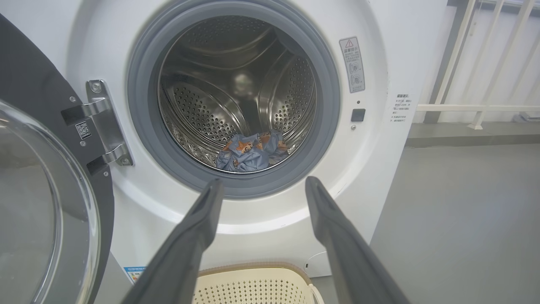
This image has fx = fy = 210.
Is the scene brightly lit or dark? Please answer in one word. Bright
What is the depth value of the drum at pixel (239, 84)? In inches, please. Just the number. 23
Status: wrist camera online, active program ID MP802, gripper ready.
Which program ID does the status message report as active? The status message reports the active program ID as MP802.
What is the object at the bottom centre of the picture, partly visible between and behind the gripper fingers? A cream perforated basket
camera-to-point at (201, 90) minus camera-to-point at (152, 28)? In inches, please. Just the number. 13
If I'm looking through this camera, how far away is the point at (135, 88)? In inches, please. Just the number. 11
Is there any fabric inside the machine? Yes, there is some crumpled fabric inside the machine.
